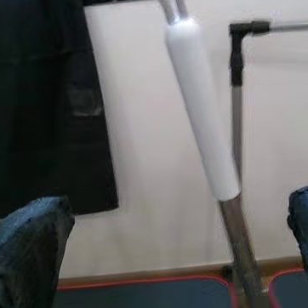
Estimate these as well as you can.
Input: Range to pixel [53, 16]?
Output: around 0.617 m
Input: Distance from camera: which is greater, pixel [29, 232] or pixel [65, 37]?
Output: pixel [65, 37]
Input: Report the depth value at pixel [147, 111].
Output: around 0.770 m
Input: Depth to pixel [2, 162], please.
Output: around 0.792 m
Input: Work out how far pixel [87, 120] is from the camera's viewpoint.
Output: around 0.734 m
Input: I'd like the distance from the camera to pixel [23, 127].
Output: around 0.738 m
